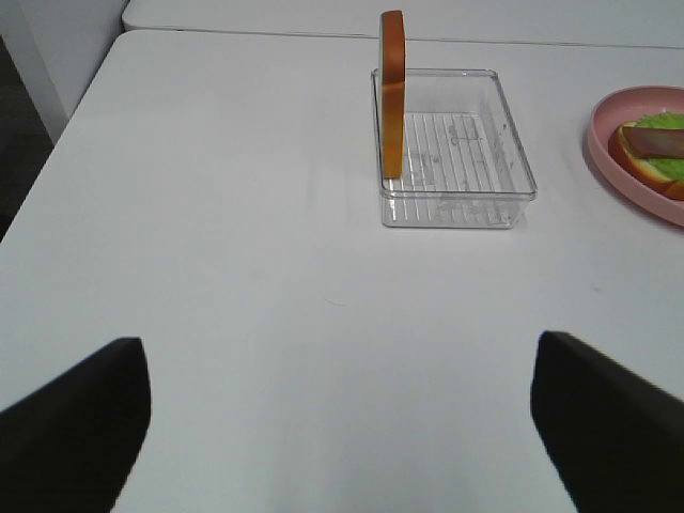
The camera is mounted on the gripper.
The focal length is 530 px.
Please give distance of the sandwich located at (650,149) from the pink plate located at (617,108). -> Best guess: 9.1 cm.
